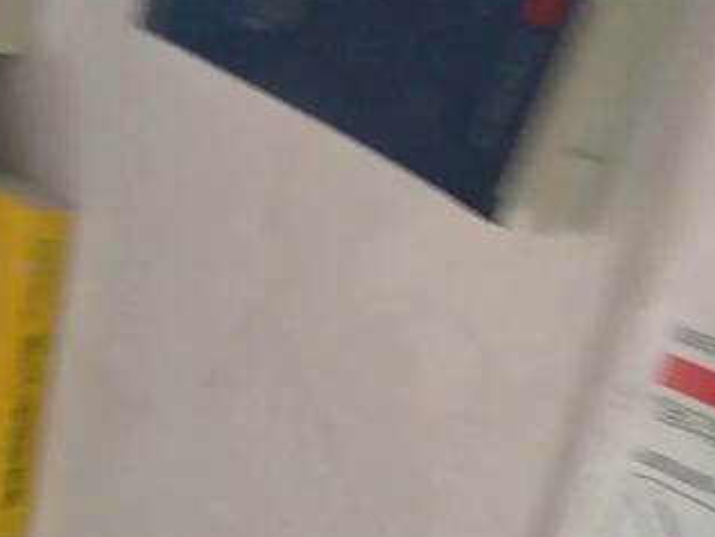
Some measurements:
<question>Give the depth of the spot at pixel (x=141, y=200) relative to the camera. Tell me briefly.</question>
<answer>25.3 centimeters or so.</answer>
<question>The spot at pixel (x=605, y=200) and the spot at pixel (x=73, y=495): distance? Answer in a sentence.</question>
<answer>They're about 19.2 centimeters apart.</answer>
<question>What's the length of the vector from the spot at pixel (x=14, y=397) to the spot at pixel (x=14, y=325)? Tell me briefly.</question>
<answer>~2.3 centimeters</answer>
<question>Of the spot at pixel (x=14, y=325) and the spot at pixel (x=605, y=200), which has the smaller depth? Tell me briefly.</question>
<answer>the spot at pixel (x=605, y=200)</answer>
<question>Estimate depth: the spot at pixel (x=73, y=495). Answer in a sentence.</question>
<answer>I'd estimate 28.0 centimeters.</answer>
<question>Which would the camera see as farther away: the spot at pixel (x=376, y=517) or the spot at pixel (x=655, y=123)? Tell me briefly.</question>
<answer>Looks like the spot at pixel (x=376, y=517).</answer>
